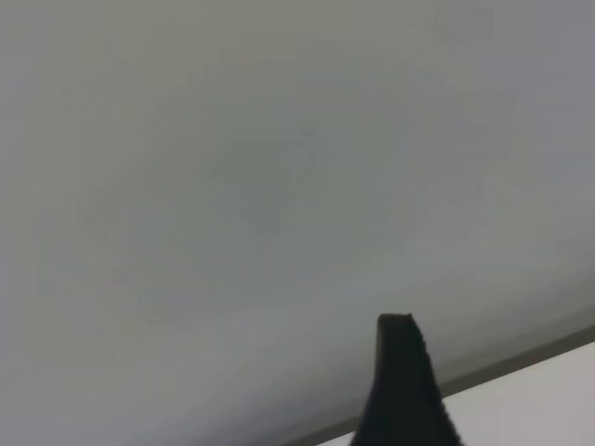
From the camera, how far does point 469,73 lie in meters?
0.400

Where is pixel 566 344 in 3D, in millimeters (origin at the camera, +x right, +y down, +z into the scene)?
(252, 110, 552)

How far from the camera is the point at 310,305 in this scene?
0.488m

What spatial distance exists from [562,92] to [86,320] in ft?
1.306

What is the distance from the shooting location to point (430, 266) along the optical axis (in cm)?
49.5

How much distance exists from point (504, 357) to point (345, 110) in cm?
32.1

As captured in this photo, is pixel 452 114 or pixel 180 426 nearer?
pixel 452 114

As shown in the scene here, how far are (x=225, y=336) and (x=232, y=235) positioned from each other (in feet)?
0.349

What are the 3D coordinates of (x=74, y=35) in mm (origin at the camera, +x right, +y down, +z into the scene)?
(-132, -112, 332)

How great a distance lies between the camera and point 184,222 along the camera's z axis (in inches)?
16.24

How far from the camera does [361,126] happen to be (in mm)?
402

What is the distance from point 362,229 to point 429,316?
0.131 metres

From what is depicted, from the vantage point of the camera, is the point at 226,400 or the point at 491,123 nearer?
the point at 491,123

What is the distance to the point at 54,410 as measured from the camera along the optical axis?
1.605 feet

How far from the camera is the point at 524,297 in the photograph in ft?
1.792

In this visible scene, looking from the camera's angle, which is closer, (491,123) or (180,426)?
(491,123)

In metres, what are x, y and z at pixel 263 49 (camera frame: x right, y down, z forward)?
(-0.025, -0.113, 0.358)

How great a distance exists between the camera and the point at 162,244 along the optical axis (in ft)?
1.375

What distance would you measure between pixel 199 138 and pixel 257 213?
2.90 inches

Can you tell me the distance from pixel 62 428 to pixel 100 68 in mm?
328

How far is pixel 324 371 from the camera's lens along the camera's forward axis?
0.542 meters
